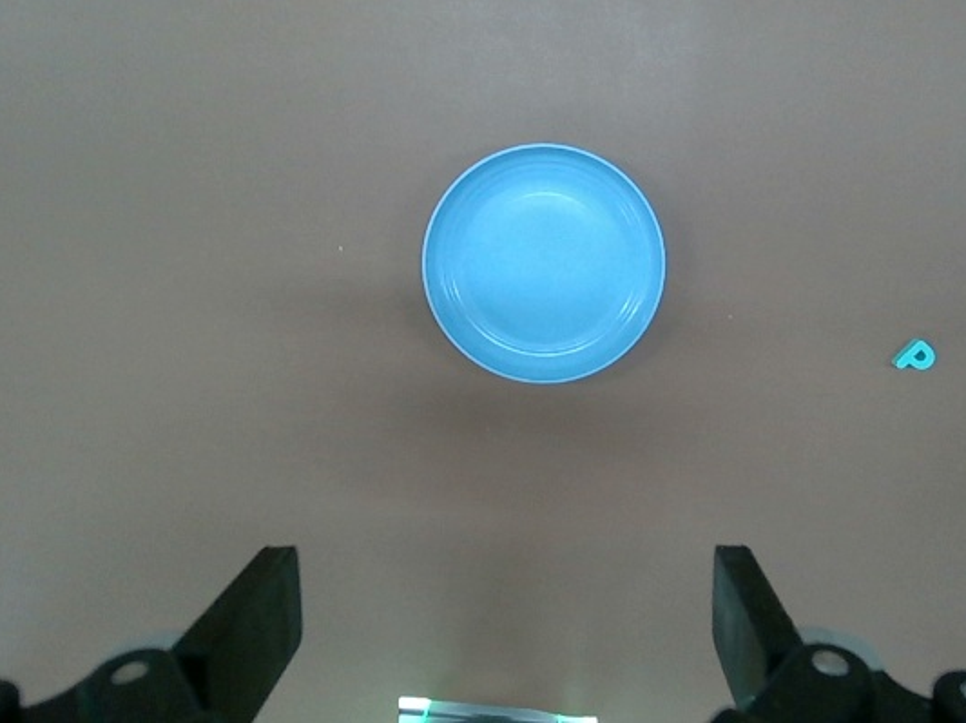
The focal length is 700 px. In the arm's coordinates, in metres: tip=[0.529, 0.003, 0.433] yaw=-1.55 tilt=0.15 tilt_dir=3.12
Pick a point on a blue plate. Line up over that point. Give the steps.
Blue plate: pixel (544, 243)
Where the gripper would land: (543, 248)
Error right in the picture ≈ 0.001 m
Error up in the picture ≈ 0.004 m
Picture right, in the arm's axes = (cos(yaw), sin(yaw)) = (cos(-1.55), sin(-1.55)) = (0.021, -1.000)
Picture up, in the arm's axes = (-sin(yaw), cos(yaw)) = (1.000, 0.021)
Move = error right × picture right + error up × picture up = 0.001 × (0.021, -1.000) + 0.004 × (1.000, 0.021) = (0.004, -0.001) m
New position = tip + move = (0.529, 0.003) + (0.004, -0.001) = (0.533, 0.002) m
Length of the move = √(0.004² + (-0.001)²) = 0.004 m
Lined up before the move (within 0.02 m)? 0.004 < 0.02, so yes
